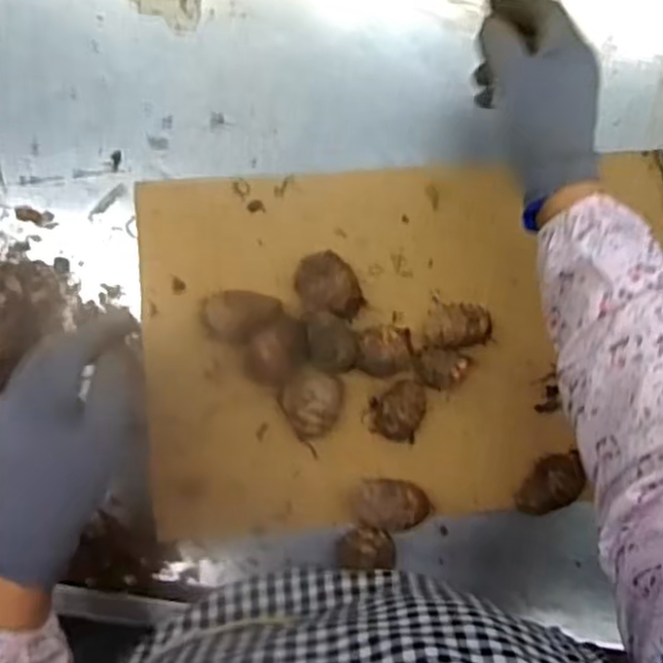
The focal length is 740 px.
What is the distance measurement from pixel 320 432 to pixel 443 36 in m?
0.32

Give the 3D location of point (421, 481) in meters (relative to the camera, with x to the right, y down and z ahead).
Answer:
(0.070, 0.117, 0.568)

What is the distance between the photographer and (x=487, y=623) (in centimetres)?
32.5

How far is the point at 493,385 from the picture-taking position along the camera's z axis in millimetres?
574

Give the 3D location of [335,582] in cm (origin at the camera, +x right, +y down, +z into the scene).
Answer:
(0.2, 14.3, 41.4)

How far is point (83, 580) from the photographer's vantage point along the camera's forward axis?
531 millimetres

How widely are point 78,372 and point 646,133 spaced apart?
46.8 centimetres

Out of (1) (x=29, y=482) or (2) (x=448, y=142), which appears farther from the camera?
(2) (x=448, y=142)

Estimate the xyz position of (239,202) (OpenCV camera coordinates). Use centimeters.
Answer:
(-6.9, -9.7, 56.3)

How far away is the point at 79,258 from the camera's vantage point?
56.3cm

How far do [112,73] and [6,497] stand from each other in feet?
1.07

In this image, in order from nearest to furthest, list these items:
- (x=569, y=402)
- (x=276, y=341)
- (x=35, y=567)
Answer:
(x=35, y=567)
(x=569, y=402)
(x=276, y=341)

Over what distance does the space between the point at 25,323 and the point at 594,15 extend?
498 millimetres

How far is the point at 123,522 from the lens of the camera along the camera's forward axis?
1.828 ft

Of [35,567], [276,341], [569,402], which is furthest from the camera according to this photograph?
[276,341]

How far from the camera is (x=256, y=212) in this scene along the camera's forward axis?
1.854 ft

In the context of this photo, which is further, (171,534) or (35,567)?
(171,534)

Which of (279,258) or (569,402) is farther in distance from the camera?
(279,258)

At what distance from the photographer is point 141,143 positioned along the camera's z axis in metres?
0.57

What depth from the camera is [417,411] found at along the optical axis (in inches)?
21.47

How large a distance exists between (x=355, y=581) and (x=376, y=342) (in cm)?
18.5

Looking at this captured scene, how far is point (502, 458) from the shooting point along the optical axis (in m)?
0.57

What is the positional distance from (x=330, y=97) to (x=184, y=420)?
0.27m
